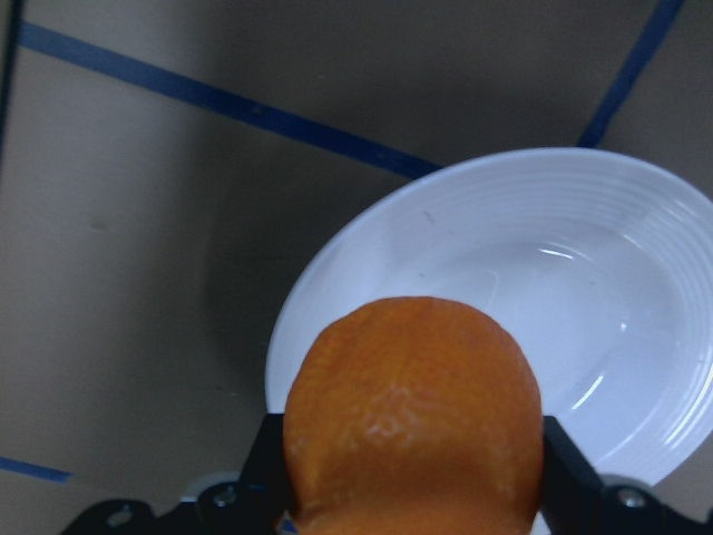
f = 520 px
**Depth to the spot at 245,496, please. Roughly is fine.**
11 centimeters.

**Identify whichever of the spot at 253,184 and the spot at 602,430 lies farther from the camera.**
The spot at 602,430.

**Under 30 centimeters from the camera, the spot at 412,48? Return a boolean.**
True

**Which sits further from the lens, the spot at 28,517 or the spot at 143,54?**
The spot at 28,517.

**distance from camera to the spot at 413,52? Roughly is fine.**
19 centimeters.

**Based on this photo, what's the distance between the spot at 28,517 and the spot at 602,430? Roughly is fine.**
31 centimeters.

